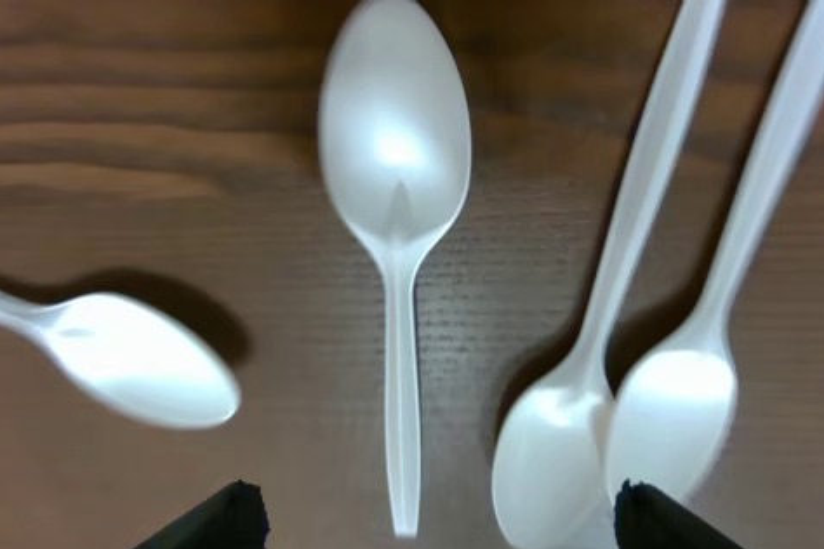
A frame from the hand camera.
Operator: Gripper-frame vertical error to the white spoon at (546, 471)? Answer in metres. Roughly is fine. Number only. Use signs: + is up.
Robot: -0.05
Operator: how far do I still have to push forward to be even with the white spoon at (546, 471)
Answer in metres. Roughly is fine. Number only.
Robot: 0.06
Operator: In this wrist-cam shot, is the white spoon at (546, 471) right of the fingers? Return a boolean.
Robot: True
